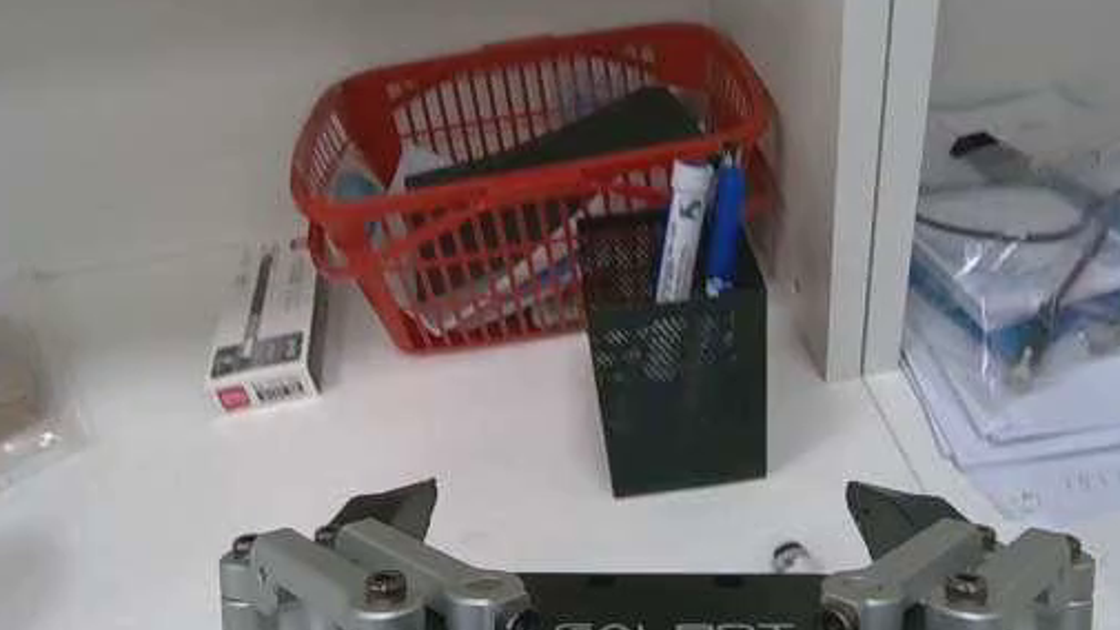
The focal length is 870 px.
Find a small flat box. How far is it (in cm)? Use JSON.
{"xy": [269, 329], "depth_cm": 49.2}
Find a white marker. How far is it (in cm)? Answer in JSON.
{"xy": [681, 229], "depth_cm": 37.0}
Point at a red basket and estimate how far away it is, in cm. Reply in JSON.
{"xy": [533, 174], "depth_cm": 40.9}
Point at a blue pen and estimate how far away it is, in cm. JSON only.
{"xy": [728, 225], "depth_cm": 36.7}
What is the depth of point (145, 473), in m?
0.444
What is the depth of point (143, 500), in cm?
43.0
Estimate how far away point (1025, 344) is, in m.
0.411
